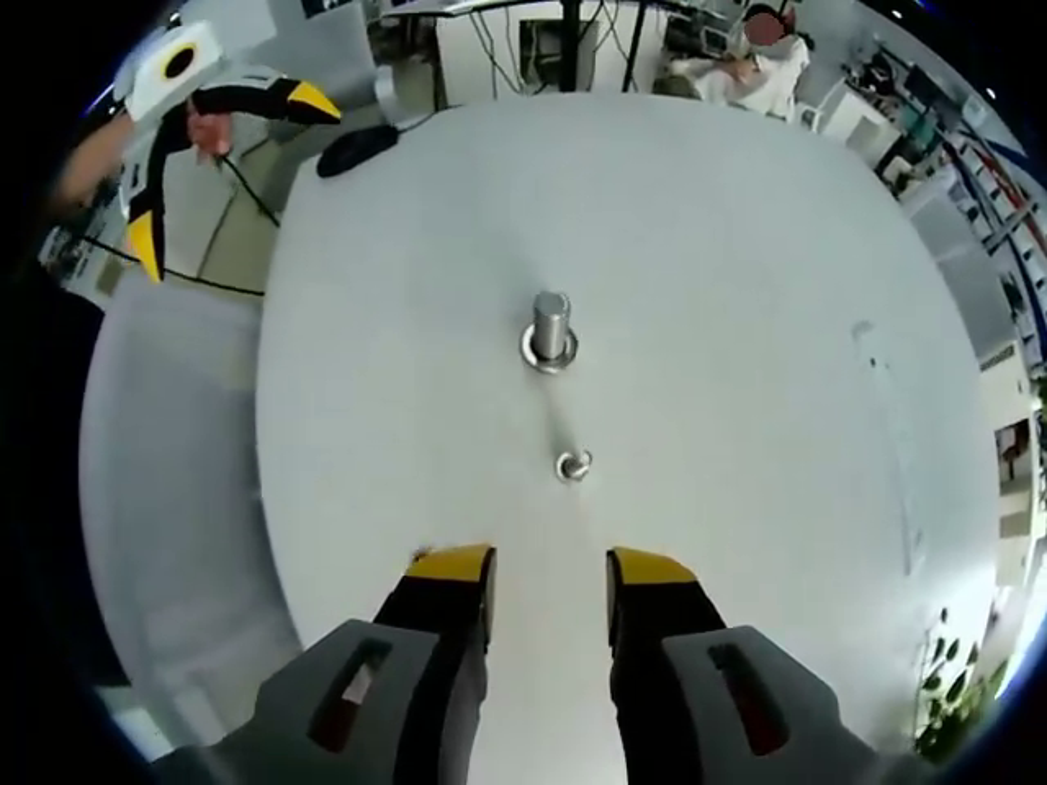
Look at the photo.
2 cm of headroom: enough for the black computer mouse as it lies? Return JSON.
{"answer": false}
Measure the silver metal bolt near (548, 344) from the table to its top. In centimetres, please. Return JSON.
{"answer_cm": 6.7}
